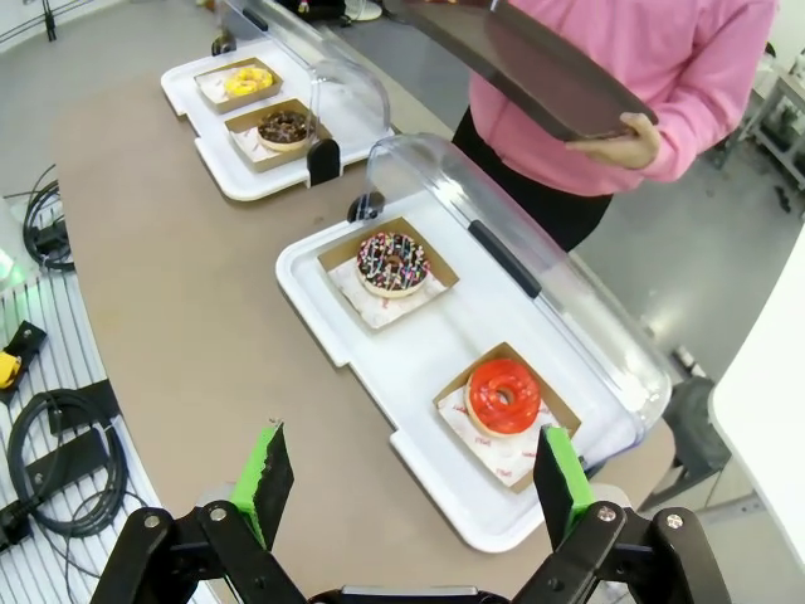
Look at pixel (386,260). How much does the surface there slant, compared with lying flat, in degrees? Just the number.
4
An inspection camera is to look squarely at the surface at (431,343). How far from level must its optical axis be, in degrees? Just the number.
89
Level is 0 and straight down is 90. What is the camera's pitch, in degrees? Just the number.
56
